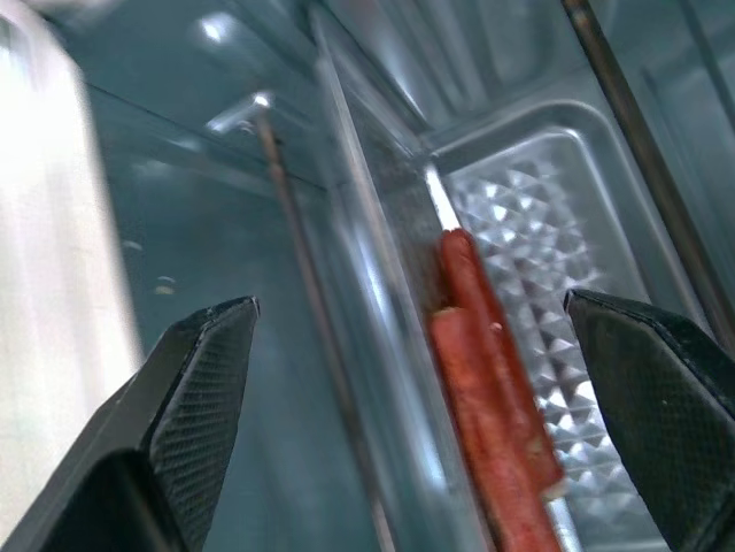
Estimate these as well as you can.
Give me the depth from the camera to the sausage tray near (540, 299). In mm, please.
Around 318 mm.

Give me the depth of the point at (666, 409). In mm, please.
Around 68 mm.

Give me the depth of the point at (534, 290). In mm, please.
Around 320 mm.

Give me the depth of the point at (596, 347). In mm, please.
Around 90 mm.

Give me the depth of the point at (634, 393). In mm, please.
Around 77 mm.

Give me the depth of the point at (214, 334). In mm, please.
Around 77 mm.

